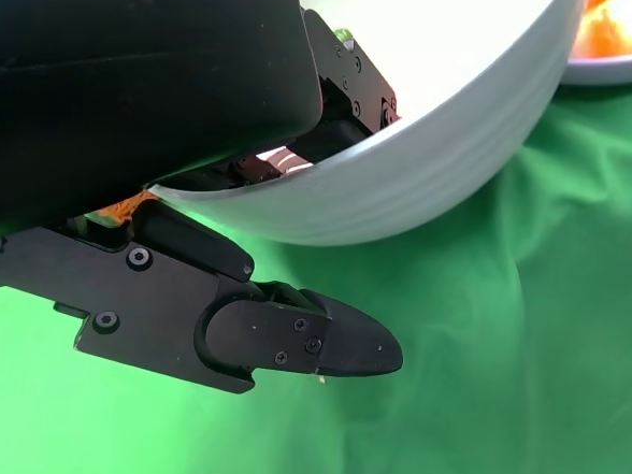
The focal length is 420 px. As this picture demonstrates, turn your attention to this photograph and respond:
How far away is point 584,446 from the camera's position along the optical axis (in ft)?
0.420

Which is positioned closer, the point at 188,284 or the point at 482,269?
the point at 188,284

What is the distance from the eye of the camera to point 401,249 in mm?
194

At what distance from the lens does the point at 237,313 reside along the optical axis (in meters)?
0.114

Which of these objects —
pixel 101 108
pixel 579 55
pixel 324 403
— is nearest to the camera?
pixel 101 108

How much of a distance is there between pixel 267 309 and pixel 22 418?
0.200 m

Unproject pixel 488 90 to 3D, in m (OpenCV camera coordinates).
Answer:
(0.045, -0.038, 0.108)

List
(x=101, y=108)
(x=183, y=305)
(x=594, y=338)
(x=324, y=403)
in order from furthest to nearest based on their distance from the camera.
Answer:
(x=324, y=403) > (x=594, y=338) > (x=183, y=305) > (x=101, y=108)

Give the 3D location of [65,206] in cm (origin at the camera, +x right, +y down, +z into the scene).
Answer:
(-4.2, -0.5, 7.2)

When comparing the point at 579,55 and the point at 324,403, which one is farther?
the point at 579,55

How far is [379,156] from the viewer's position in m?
0.109

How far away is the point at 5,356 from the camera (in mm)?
270

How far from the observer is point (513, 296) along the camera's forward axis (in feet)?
0.535

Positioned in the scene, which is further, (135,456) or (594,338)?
(135,456)

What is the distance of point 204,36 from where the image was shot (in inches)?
3.10

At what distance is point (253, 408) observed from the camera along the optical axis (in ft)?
0.579

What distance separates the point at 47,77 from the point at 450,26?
22.7cm

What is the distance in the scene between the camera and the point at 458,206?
195 mm

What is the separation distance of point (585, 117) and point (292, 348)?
179mm

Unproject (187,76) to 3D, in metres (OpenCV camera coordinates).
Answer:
(-0.023, -0.029, 0.077)

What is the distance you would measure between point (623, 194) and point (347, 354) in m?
0.138

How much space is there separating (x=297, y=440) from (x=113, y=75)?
0.465ft

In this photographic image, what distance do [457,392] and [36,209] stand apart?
0.454 feet
